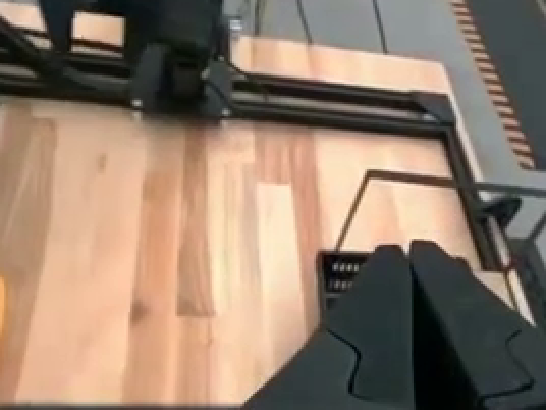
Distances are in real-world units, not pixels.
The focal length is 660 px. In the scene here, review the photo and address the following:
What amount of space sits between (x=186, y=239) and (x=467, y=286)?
2.179 feet

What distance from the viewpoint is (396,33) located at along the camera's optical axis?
2.638 meters

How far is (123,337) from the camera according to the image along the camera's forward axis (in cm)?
65.4

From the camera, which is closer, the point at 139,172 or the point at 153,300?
the point at 153,300

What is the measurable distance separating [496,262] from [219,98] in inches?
15.71

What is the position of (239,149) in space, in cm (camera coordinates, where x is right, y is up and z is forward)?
(-4.0, 7.0, 83.9)

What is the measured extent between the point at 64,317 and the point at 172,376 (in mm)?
119

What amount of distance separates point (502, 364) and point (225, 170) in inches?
29.75

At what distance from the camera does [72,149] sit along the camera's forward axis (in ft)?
2.589

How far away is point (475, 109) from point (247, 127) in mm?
1761

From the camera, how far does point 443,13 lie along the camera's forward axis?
9.274ft

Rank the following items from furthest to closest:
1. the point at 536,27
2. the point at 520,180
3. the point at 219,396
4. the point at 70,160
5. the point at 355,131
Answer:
1. the point at 536,27
2. the point at 520,180
3. the point at 355,131
4. the point at 70,160
5. the point at 219,396

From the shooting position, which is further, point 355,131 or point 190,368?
point 355,131

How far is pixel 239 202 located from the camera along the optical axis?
0.785m

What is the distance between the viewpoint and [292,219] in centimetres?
78.3

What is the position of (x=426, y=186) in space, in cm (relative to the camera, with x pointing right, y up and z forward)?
(20.5, 2.5, 85.9)

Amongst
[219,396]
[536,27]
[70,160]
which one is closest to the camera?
[219,396]

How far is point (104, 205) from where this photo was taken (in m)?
0.749

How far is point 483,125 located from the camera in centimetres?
236.3

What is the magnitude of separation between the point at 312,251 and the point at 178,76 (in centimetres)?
27.7

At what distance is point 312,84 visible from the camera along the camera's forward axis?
922 mm

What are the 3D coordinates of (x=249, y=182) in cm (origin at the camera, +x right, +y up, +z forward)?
(-2.6, 2.8, 80.6)

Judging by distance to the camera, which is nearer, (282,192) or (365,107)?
(282,192)
